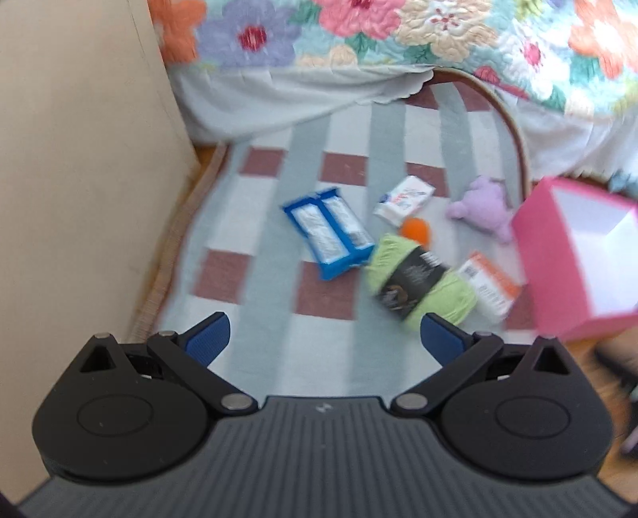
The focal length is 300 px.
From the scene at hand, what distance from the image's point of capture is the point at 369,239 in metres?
0.36

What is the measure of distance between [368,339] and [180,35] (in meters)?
0.49

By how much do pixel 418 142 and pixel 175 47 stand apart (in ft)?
1.43

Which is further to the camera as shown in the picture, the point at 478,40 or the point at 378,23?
the point at 378,23

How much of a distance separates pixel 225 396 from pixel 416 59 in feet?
1.74

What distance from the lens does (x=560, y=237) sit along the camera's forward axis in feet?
0.92

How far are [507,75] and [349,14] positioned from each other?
0.27 meters

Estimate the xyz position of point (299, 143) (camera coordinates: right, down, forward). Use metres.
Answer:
(-0.039, -0.174, 0.485)

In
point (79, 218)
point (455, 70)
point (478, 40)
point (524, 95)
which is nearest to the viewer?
point (79, 218)

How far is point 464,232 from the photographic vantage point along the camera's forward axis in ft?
1.30

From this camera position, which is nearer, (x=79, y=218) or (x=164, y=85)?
(x=79, y=218)

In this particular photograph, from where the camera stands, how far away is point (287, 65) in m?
0.42

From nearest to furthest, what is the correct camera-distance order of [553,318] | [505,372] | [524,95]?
[505,372], [553,318], [524,95]

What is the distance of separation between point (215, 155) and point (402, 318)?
0.40 metres

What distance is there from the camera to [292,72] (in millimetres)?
429

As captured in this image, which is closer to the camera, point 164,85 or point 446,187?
point 164,85

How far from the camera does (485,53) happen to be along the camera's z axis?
1.080 ft

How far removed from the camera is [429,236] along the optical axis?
14.25 inches

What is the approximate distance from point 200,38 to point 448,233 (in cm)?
46.5

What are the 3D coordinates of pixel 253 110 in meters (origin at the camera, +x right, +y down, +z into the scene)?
(-0.118, -0.230, 0.462)

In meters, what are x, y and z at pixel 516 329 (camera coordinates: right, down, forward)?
(0.254, 0.110, 0.319)

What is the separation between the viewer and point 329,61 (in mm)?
429

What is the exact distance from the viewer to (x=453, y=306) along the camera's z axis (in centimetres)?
26.8
